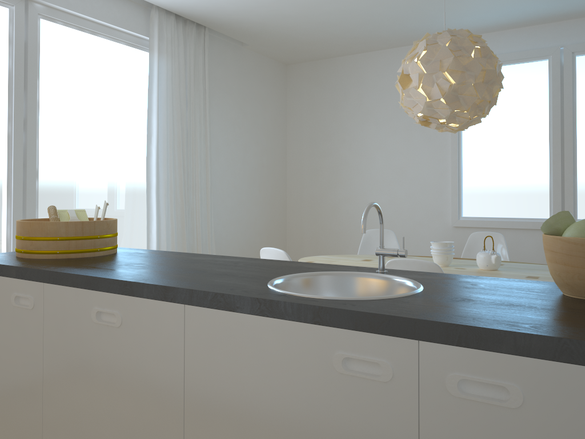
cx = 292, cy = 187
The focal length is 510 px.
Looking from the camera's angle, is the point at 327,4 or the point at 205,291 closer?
the point at 205,291

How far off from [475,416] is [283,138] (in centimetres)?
500

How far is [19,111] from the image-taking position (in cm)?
324

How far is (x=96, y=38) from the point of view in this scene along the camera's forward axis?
12.4ft

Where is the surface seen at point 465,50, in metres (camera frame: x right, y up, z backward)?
(1.00, 0.79, -2.92)

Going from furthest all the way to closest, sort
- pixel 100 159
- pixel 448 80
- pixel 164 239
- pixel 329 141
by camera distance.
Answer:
pixel 329 141 → pixel 164 239 → pixel 100 159 → pixel 448 80

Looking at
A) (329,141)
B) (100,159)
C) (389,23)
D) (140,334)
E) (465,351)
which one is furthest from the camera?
(329,141)

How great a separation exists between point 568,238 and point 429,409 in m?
0.50

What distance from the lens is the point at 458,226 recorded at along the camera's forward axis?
477 cm

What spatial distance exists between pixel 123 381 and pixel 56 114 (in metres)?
2.63

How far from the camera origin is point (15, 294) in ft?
5.47

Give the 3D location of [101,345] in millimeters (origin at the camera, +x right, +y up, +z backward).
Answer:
(-542, -449, -1437)

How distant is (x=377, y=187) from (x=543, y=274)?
7.90 ft

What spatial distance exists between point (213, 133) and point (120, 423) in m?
3.57

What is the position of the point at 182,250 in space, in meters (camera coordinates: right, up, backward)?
(-0.91, -0.52, -4.21)

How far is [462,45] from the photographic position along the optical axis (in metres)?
2.94

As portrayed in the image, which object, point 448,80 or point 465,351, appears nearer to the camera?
point 465,351

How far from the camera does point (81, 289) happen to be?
149 cm

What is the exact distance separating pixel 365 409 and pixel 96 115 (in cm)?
334

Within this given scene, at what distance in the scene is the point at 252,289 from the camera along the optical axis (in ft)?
4.12

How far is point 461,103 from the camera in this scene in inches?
116

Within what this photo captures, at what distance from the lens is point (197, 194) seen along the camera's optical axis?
14.5ft

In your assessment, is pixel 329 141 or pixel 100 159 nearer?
pixel 100 159
